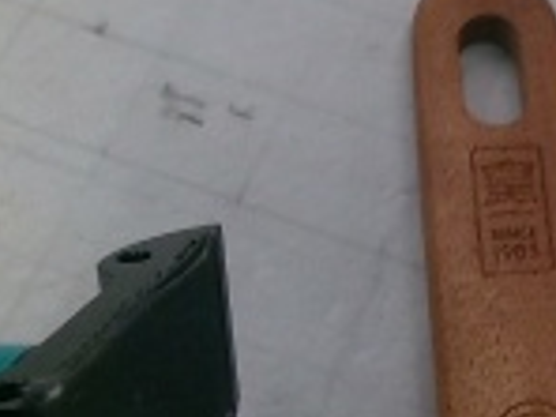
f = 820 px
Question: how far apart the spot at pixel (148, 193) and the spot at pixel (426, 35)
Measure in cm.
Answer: Roughly 5.0 centimetres.

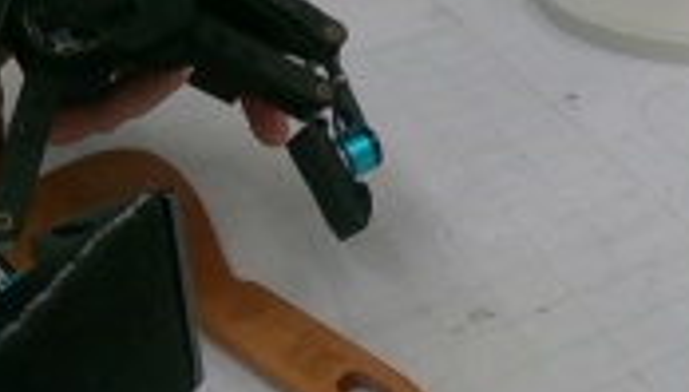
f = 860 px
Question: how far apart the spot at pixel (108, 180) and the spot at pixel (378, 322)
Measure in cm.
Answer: Roughly 14.7 centimetres.

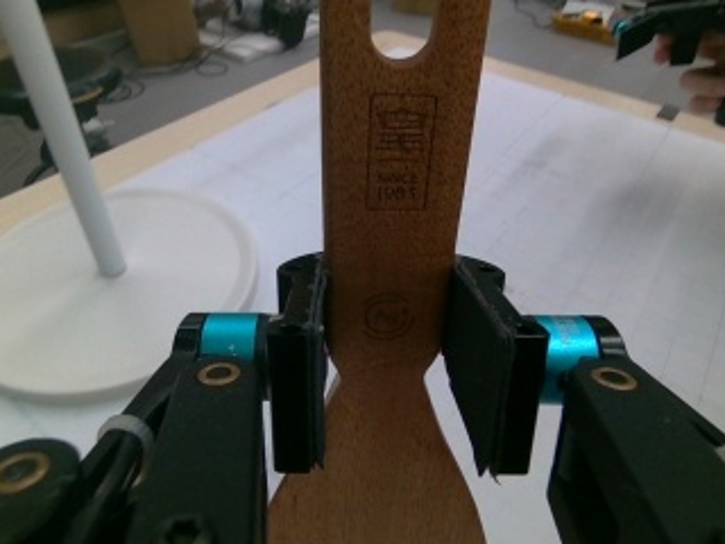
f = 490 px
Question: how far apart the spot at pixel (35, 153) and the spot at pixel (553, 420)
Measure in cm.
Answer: Roughly 186.0 centimetres.

